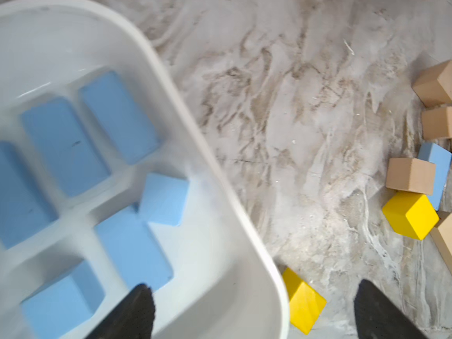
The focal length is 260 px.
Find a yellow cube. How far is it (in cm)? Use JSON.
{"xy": [408, 211], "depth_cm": 24.1}
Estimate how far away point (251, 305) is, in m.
0.20
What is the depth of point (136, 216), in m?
0.19
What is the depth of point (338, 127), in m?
0.26
